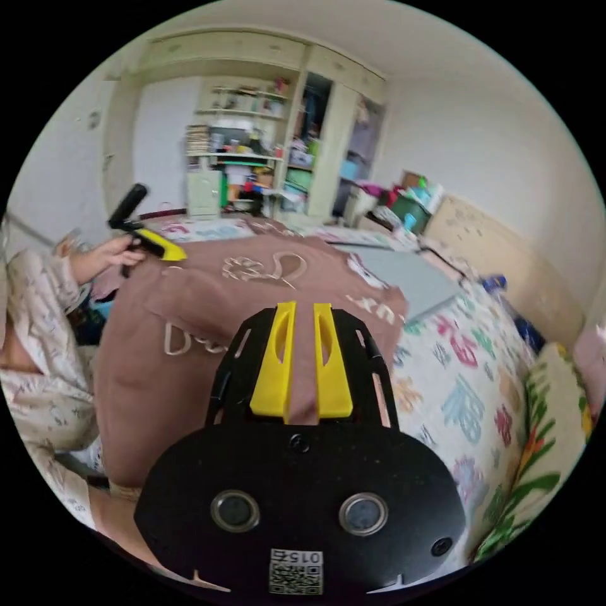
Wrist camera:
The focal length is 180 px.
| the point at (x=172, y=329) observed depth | 16.8 in |
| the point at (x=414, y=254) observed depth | 65.3 in |
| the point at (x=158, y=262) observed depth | 24.2 in |
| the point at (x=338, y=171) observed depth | 132.4 in |
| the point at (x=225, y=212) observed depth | 139.0 in |
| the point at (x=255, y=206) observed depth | 140.0 in |
